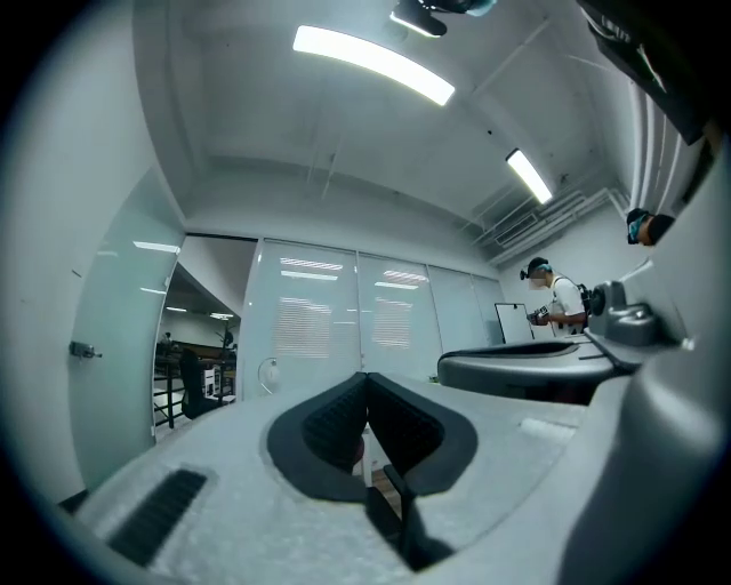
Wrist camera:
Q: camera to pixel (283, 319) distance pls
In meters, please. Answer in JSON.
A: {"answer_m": 1.468}
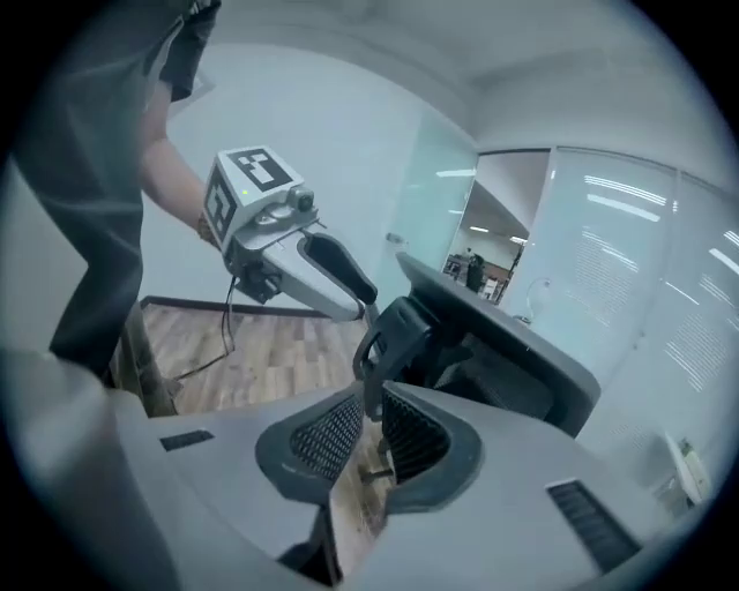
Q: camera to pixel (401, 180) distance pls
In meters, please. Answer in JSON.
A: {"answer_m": 1.474}
